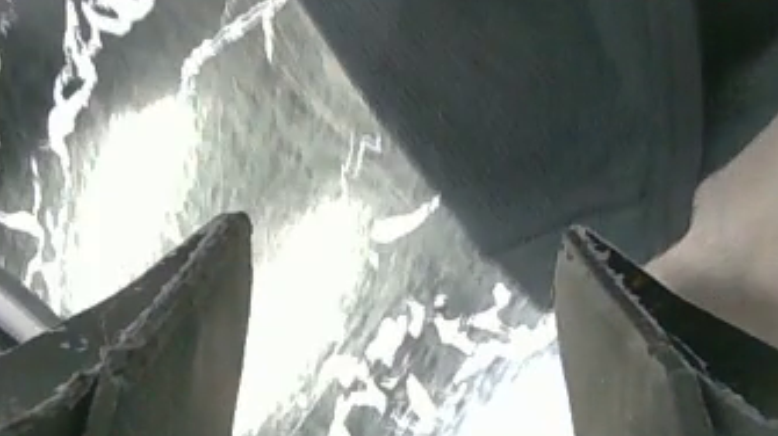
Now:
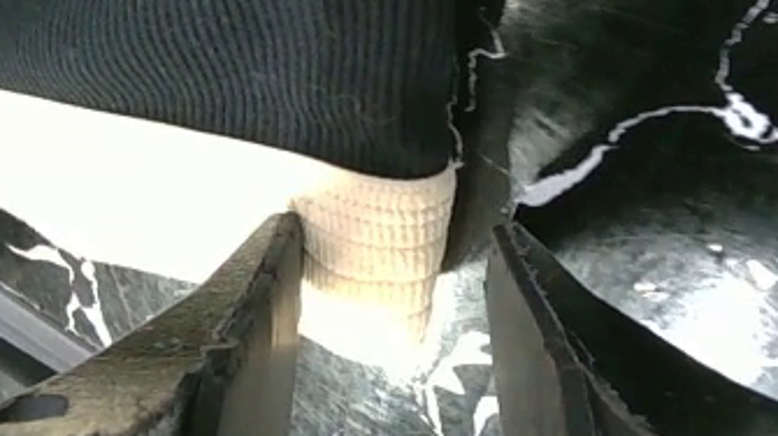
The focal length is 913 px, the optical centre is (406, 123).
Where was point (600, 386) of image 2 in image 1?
on the gripper
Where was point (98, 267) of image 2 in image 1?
[67, 238]
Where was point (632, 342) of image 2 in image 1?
on the gripper
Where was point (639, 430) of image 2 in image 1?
on the gripper
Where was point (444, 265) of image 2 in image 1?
hidden
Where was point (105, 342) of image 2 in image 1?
[54, 295]
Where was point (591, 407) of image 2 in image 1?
on the gripper
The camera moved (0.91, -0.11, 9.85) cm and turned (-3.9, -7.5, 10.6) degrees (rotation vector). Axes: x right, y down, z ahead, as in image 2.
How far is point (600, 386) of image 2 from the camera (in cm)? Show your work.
Match in image 1: it moves with the camera, so can't triangulate
Depth by eye ≈ 8.1 cm
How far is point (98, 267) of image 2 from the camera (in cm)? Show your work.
Match in image 1: (67, 238)
Lens distortion: small
Without the rotation = (67, 238) rotated by (3.9, 7.5, -10.6) degrees = (219, 219)
Parallax in x = 219 - 98 = 121 px
Pixels from centre = 219 - 406 = -187 px
Depth = (focal length * move right - pixels from centre * move ahead) / parallax = (913 * 0.91 - (-187) * 9.85) / 121 = (830.83 - (-1841.95)) / 121 = 2672.78 / 121 = 22.1 cm
